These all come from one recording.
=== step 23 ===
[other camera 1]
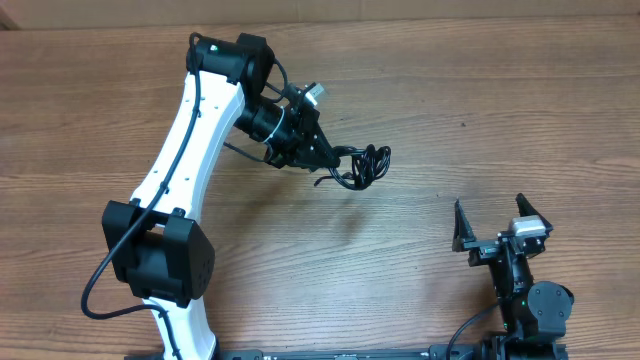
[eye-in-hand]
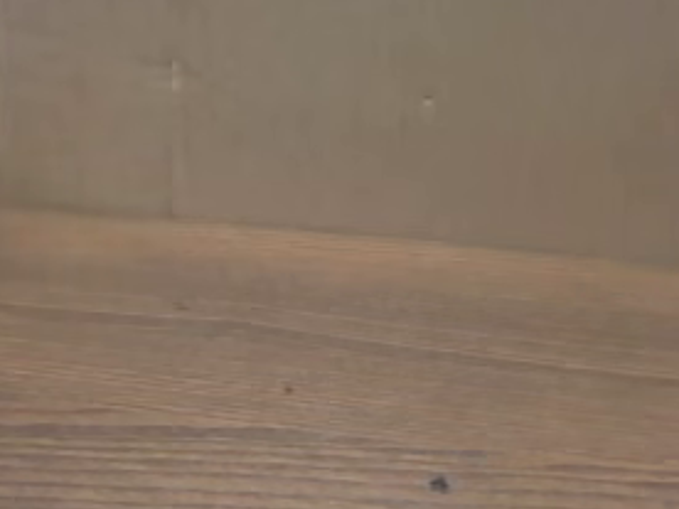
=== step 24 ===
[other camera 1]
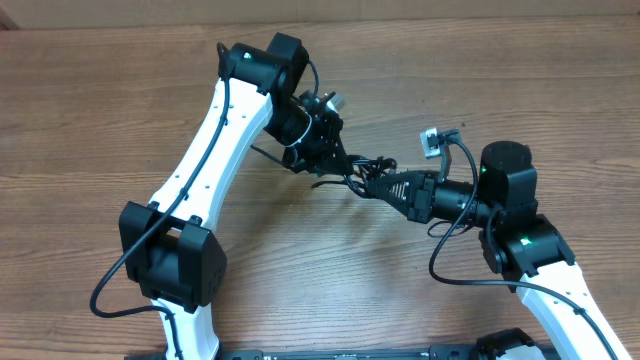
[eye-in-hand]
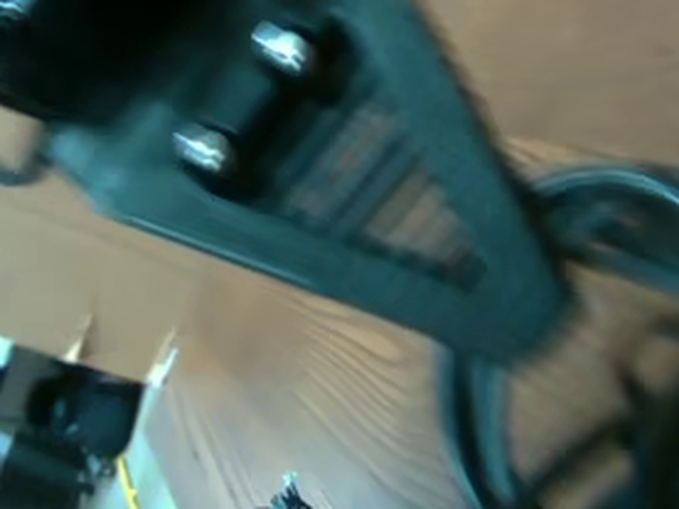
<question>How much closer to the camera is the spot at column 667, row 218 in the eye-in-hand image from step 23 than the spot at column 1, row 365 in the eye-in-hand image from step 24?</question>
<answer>80.2 cm</answer>
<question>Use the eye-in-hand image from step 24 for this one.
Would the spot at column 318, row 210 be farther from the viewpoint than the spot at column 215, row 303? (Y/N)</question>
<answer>N</answer>
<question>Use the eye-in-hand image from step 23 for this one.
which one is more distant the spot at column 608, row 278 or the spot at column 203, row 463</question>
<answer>the spot at column 608, row 278</answer>
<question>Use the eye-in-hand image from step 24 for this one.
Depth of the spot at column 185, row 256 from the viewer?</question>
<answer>95.8 cm</answer>
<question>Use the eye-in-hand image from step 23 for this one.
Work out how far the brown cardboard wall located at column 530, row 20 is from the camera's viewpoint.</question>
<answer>56.0 cm</answer>
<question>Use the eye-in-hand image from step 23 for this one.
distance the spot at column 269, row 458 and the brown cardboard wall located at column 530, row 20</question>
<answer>35.6 cm</answer>
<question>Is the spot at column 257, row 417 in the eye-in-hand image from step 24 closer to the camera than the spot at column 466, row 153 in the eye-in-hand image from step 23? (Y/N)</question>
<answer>N</answer>
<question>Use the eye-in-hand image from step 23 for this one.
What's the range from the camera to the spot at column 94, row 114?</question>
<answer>61.8 cm</answer>
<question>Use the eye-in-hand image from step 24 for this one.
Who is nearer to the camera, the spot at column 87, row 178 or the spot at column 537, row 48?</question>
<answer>the spot at column 87, row 178</answer>
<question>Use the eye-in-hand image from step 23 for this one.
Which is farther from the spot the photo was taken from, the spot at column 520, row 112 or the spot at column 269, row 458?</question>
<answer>the spot at column 520, row 112</answer>
